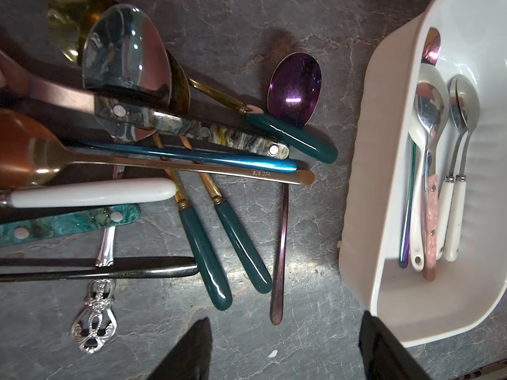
(1) Which image half, left or right, should the arm drop a lid in so it shares a side with the part of the white storage box @ (502, 40)?
Solution: Right.
(2) If the frame stays fixed, which way must the picture move to put the white storage box @ (502, 40) in the centre, right or left?
Solution: Left.
